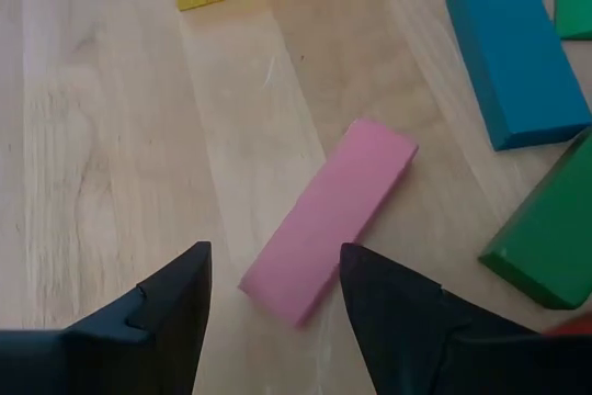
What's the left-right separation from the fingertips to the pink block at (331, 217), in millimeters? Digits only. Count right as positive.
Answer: +19
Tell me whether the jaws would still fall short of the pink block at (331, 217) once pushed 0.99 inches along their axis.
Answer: no
